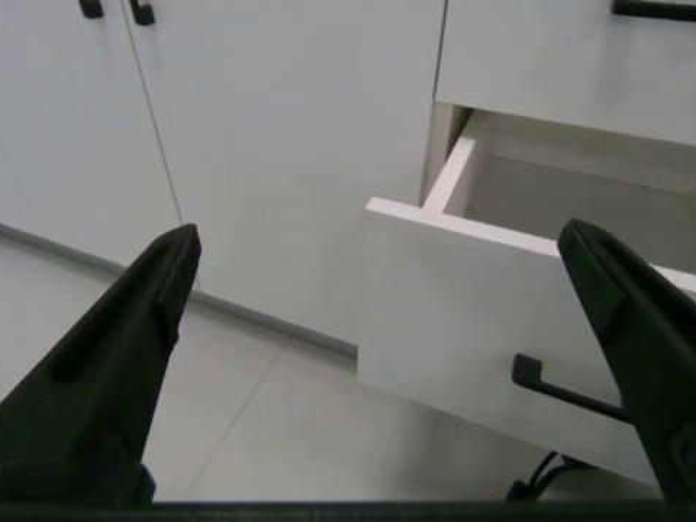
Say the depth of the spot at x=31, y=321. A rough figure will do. Somewhere near 88 cm.
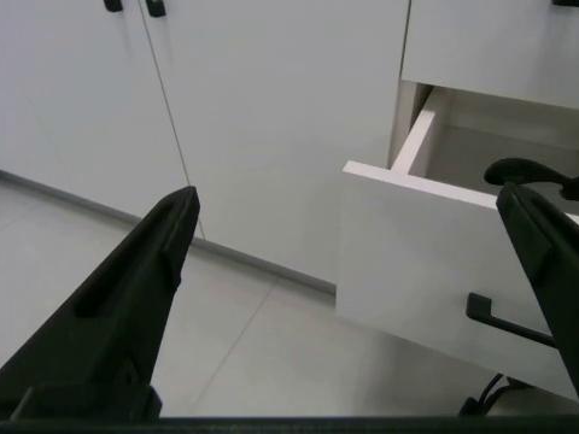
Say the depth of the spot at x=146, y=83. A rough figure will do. Somewhere near 65 cm.
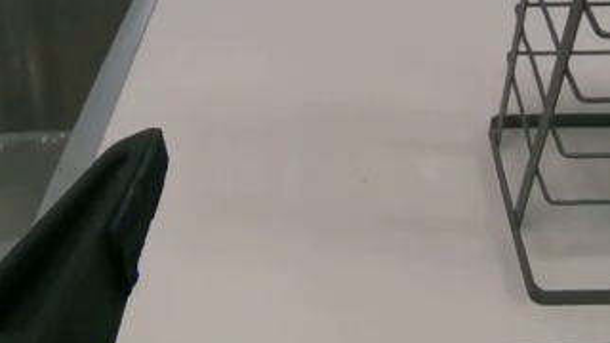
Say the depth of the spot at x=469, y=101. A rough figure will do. Somewhere near 44 cm.
